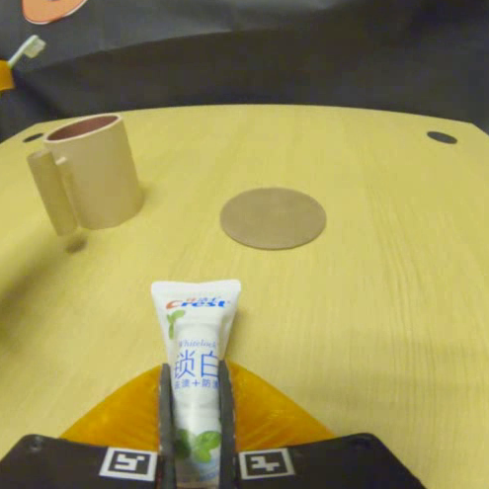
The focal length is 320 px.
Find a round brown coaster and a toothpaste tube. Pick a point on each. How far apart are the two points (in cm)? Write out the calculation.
Round brown coaster: at (273, 217), depth ~ 27.6 cm
Toothpaste tube: at (195, 329), depth ~ 14.5 cm
Offset across the image ~ 9.3 cm
Depth offset = 27.6 - 14.5 = 13.1 cm
Distance = sqrt(offset across the image**2 + depth offset**2) = sqrt(9.3**2 + 13.1**2) = 16.1 cm
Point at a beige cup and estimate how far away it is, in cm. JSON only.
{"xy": [89, 172], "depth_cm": 25.7}
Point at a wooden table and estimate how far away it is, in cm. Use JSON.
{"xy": [456, 280], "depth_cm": 18.1}
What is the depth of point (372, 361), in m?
0.15
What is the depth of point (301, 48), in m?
0.51
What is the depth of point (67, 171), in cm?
25.2
